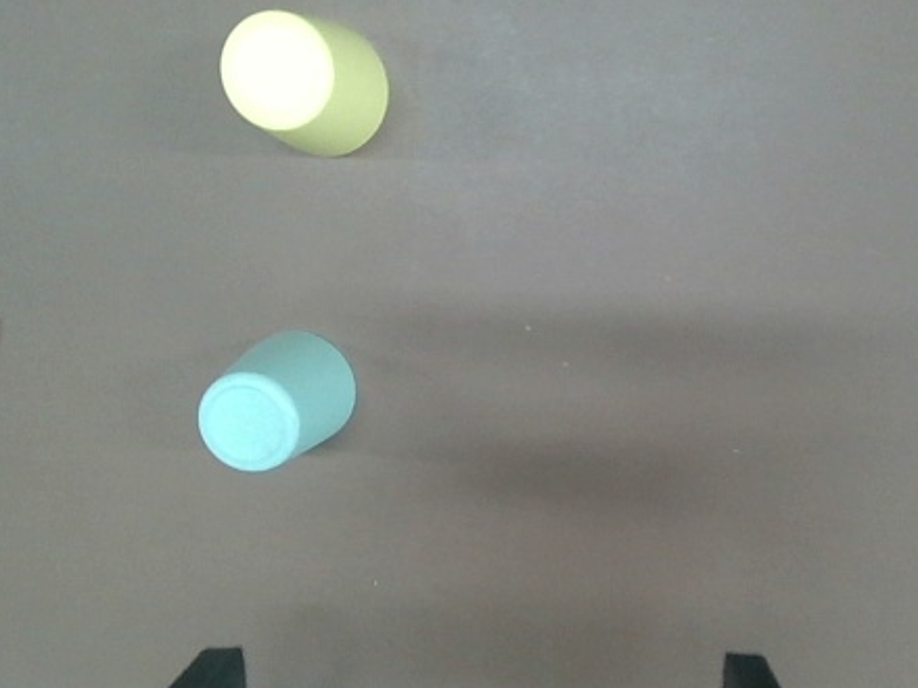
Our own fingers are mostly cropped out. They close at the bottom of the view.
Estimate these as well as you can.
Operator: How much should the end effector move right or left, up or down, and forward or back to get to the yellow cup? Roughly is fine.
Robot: Left 0.11 metres, up 0.18 metres, forward 0.26 metres
